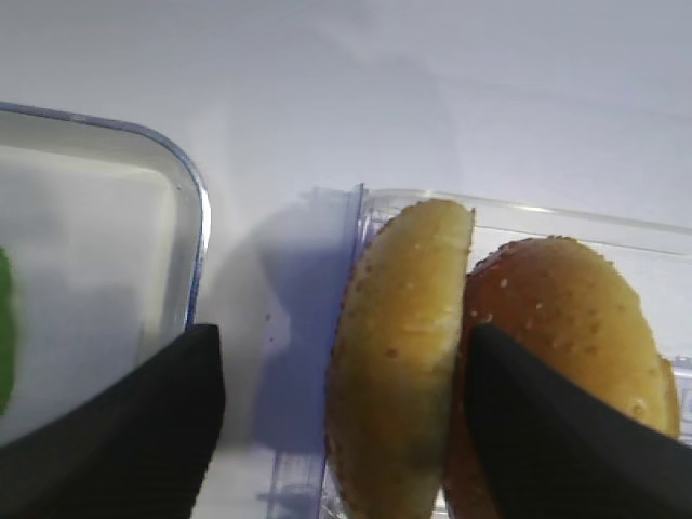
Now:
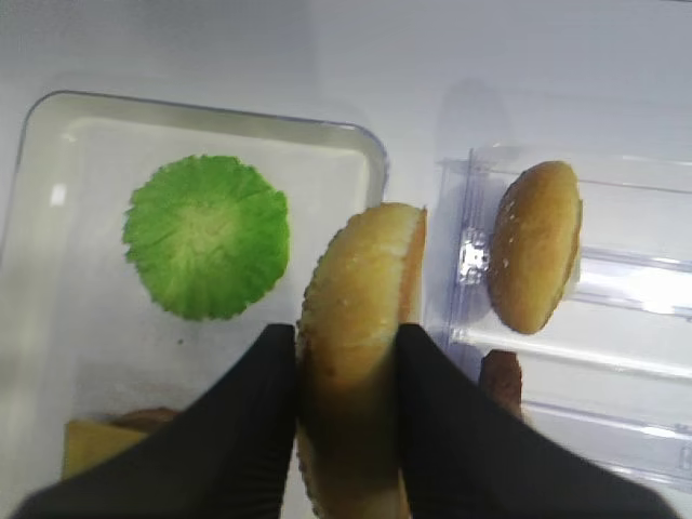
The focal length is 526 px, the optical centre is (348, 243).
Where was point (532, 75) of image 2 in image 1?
[452, 52]
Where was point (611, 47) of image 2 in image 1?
[570, 15]
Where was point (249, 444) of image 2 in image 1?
on the gripper
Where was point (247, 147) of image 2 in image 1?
out of view
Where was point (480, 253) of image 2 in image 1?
hidden
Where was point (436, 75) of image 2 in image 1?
[294, 39]
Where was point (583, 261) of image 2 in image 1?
hidden
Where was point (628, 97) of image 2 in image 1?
[593, 100]
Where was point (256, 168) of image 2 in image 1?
out of view
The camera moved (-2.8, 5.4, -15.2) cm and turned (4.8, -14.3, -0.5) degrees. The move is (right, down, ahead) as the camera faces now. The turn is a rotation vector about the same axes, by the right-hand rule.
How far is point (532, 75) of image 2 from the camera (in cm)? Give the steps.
Match in image 1: (452, 52)
Lens distortion: small
Without the rotation = (452, 52) rotated by (-4.8, 14.3, 0.5) degrees = (595, 88)
Shift in x = 595 - 532 = 63 px
Pixels from centre = 595 - 348 = 247 px
Depth = (focal length * move right - pixels from centre * move ahead) / shift = (526 * (-2.8) - 247 * (-15.2)) / 63 = (-1472.8 - (-3754.4)) / 63 = 2281.6 / 63 = 36.2 cm
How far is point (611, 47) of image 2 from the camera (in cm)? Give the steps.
Match in image 1: (570, 15)
Lens distortion: small
Without the rotation = (570, 15) rotated by (-4.8, 14.3, 0.5) degrees = (737, 38)
Shift in x = 737 - 611 = 126 px
Pixels from centre = 737 - 348 = 389 px
Depth = (focal length * move right - pixels from centre * move ahead) / shift = (526 * (-2.8) - 389 * (-15.2)) / 126 = (-1472.8 - (-5912.8)) / 126 = 4440 / 126 = 35.2 cm
